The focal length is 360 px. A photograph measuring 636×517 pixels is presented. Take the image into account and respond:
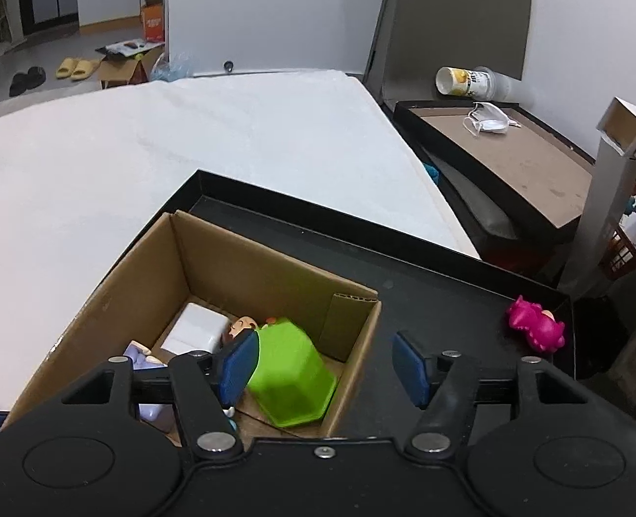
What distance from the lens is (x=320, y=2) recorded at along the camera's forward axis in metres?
1.253

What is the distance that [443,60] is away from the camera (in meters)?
0.682

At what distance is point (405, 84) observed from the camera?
2.276ft

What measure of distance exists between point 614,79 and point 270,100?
71.1 cm

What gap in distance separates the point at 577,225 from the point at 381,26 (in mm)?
1345

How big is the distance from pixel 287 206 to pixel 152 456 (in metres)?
0.311

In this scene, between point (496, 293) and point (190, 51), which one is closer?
point (496, 293)

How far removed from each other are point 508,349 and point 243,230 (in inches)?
11.05

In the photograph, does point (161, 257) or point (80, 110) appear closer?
point (161, 257)

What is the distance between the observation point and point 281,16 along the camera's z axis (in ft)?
4.171

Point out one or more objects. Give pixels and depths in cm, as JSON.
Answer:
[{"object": "face mask", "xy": [488, 119], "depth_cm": 64.0}, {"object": "tipped cup", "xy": [466, 80], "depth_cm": 65.4}, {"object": "pink toy", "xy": [537, 323], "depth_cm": 28.9}, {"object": "low side table", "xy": [510, 146], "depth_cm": 62.1}, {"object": "green cup", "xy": [287, 374], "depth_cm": 20.3}, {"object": "tray", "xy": [437, 279], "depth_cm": 34.2}]

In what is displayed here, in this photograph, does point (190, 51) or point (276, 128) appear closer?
point (276, 128)

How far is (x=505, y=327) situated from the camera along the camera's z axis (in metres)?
0.316

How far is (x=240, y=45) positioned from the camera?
133.1 centimetres

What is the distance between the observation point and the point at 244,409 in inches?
9.43

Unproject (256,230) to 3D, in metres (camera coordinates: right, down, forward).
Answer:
(-0.060, -0.028, 0.356)

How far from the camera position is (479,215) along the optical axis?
0.457m

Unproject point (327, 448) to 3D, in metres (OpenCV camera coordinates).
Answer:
(0.001, 0.033, 0.057)
